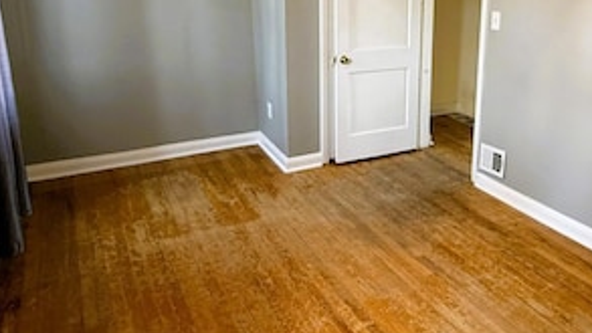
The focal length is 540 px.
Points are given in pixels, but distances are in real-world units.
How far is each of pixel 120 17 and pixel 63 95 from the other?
0.68 meters

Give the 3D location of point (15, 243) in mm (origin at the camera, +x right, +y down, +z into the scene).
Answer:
(-1390, 362, 3294)

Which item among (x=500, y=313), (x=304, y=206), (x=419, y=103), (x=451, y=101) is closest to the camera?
(x=500, y=313)

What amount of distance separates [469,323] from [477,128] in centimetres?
166

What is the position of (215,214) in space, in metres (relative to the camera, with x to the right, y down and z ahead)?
(-0.46, 0.28, 3.69)

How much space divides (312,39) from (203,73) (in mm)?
1033

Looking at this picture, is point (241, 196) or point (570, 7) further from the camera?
point (241, 196)

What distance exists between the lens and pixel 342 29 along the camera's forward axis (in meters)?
3.99

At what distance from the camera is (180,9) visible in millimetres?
4313

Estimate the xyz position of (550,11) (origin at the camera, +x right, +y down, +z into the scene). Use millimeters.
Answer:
(1514, -917, 2868)

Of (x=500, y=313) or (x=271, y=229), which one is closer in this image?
(x=500, y=313)

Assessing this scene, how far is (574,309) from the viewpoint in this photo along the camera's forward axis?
246cm

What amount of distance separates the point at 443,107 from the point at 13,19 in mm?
3949

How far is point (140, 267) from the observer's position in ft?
10.4

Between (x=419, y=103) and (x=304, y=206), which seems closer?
(x=304, y=206)

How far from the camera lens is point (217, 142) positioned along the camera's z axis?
15.7 feet

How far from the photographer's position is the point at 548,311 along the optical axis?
247cm

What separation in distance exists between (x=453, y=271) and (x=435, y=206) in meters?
0.78

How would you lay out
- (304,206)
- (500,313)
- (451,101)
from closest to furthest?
(500,313)
(304,206)
(451,101)

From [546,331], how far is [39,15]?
3736 mm

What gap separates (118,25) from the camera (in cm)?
421

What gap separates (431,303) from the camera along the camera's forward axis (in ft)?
8.63

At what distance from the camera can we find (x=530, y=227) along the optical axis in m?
3.23
